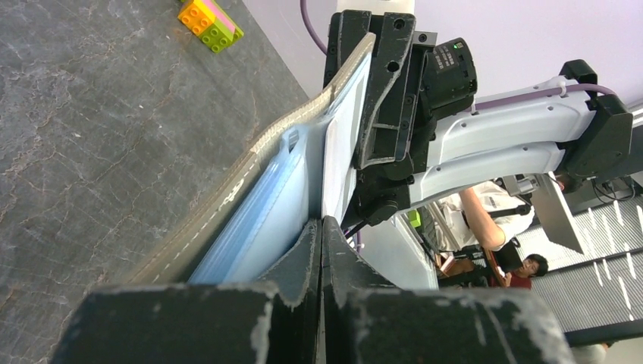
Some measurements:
Q1. Range to the spot at pixel (451, 227)? Roughly is fine.
A1. About 143 centimetres from the camera.

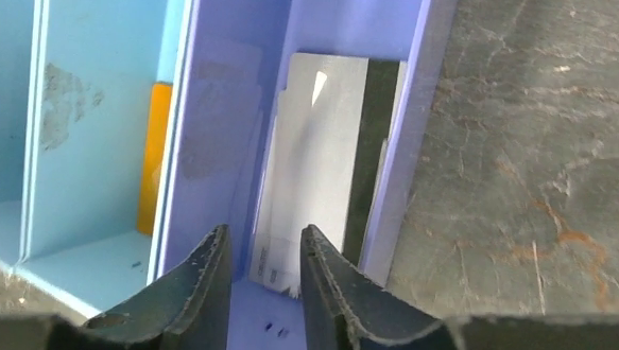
Q2. Range to the spot at pixel (116, 53)? Roughly is fine.
A2. About 21 centimetres from the camera.

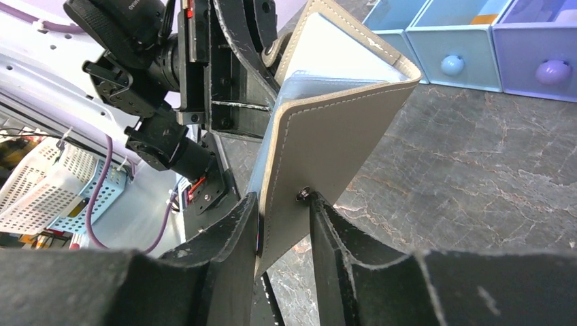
Q3. Range to the spot at pixel (441, 178)? Roughly is fine.
A3. About 26 centimetres from the camera.

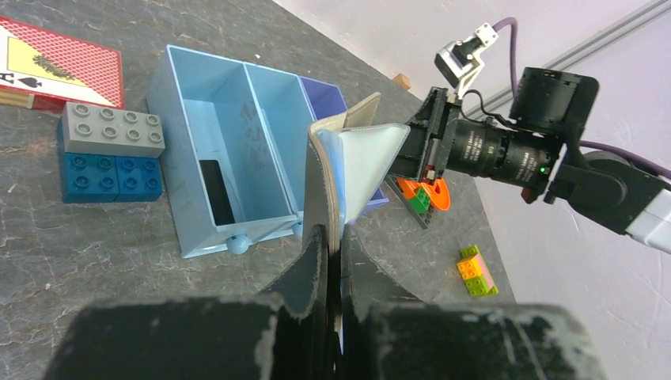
Q4. Range to the spot at pixel (53, 102)? Roughly is fine.
A4. About 26 centimetres from the camera.

